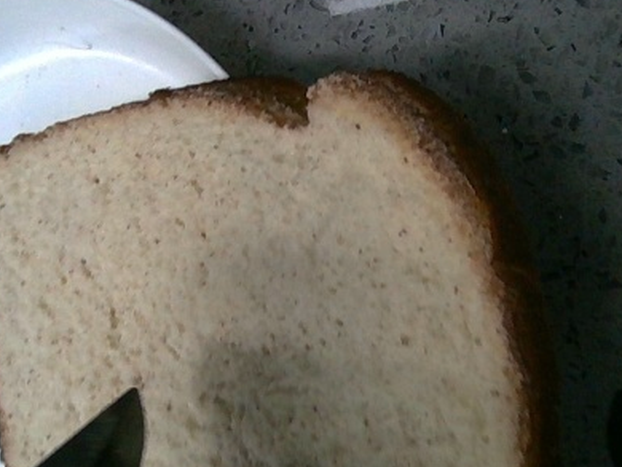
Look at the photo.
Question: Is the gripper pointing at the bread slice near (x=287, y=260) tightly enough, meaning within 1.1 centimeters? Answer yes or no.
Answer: No

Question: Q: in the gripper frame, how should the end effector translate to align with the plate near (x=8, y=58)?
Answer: I'd say 8.6 centimeters left and 3.5 centimeters up.

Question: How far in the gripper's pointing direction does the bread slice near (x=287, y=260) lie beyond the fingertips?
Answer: That'd be 1.3 centimeters.

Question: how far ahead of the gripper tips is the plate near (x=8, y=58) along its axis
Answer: Roughly 9.0 centimeters.

